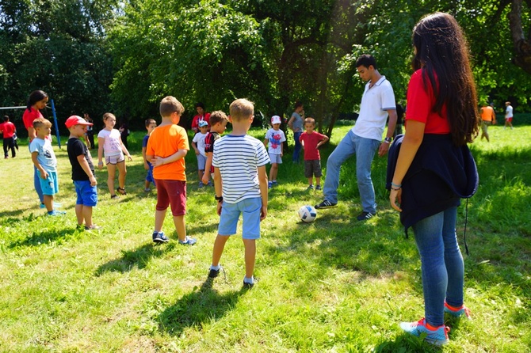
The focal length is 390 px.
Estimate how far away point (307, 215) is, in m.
5.652
